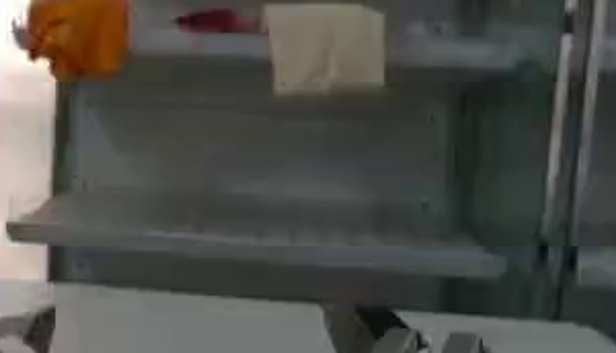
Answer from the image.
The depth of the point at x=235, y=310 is 26 in.
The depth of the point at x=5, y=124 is 68 in.
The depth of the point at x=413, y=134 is 62 in.
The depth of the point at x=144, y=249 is 47 in.
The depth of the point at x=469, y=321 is 27 in.
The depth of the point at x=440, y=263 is 49 in.
